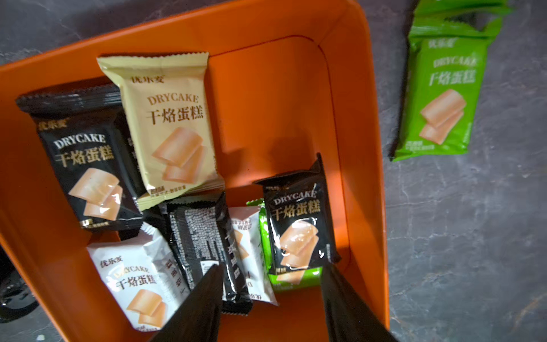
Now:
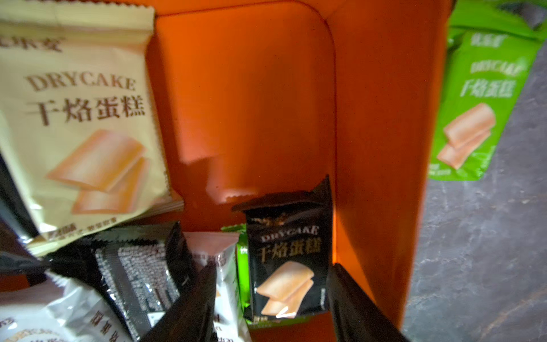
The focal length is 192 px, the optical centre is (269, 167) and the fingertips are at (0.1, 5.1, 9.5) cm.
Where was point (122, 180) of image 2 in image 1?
[189, 160]
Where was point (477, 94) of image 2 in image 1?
[443, 83]
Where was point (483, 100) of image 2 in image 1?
[450, 87]
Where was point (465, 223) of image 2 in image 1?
[467, 198]
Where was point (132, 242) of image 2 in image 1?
[194, 204]
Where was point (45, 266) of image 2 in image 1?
[143, 219]
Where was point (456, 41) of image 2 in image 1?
[418, 47]
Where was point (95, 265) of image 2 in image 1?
[169, 223]
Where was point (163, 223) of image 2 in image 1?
[213, 194]
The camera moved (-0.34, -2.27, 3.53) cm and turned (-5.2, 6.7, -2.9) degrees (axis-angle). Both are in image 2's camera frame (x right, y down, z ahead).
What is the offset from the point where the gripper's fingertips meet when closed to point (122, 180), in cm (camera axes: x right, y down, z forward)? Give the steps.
Match in image 1: (189, 160)
Lens distortion: small
With the camera's turn undone = (189, 160) rotated by (5.2, -6.7, 2.9) degrees = (161, 137)
Disparity in y = 137 - 180 = -43 px
Pixels from centre = 137 - 167 = -30 px
Depth = (focal length × move down - pixels from centre × move ahead) / disparity = (192 × (-2.27) - (-30) × 3.53) / (-43) = (-435.84 - (-105.9)) / (-43) = -329.94 / (-43) = 7.7 cm
Right of the camera = (x - centre x) × depth / focal length = (122 - 269) × 7.7 / 192 = -5.9 cm
Down from the camera = (y - centre y) × depth / focal length = (180 - 167) × 7.7 / 192 = 0.5 cm
From the fingertips = (right, down, depth) - fingertips = (-5.9, 0.5, 7.7) - (0.1, 5.1, 9.5) = (-6.0, -4.6, -1.8) cm
Would the fingertips close on that exact spot? no
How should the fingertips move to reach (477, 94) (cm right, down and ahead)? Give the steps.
Match in image 1: (443, 83)
Lens distortion: small
With the camera's turn undone = (443, 83) rotated by (5.2, -6.7, 2.9) degrees = (416, 79)
Disparity in x = 416 - 477 = -61 px
Pixels from centre = 416 - 269 = 147 px
Depth = (focal length × move right - pixels from centre × move ahead) / disparity = (192 × (-0.34) - 147 × 3.53) / (-61) = (-65.28 - 518.91) / (-61) = -584.19 / (-61) = 9.6 cm
Right of the camera ≈ 10.4 cm
Down from the camera ≈ -3.4 cm
From the fingertips = (right, down, depth) - fingertips = (10.4, -3.4, 9.6) - (0.1, 5.1, 9.5) = (10.3, -8.5, 0.1) cm
Would the fingertips close on that exact spot? no
